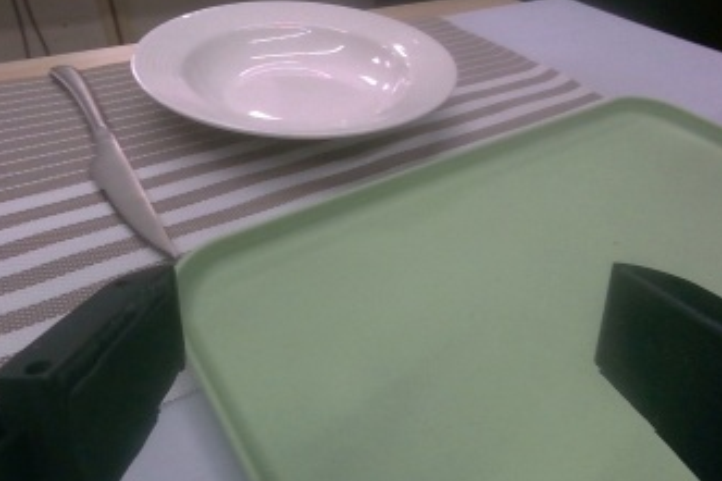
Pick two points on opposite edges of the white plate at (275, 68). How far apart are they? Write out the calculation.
Real span ≈ 20.0 cm
Edge pixels: (133, 70), (455, 70)
Span in pixels = 455 - 133 = 322 px
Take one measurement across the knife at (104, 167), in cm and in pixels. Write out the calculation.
Real span ≈ 2.1 cm
Edge pixels: (90, 175), (124, 156)
Span in pixels = √((124 - 90)² + (175 - 156)²) = 39 px
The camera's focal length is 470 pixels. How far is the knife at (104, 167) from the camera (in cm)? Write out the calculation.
Depth = focal length · real span / span in pixels = 470 · 2.1 / 39 = 25.3 cm
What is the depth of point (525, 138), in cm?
30.0
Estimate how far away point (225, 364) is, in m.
0.174
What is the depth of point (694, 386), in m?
0.071
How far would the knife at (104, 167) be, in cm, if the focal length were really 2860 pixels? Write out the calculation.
Depth = focal length · real span / span in pixels = 2860 · 2.1 / 39 = 154.0 cm
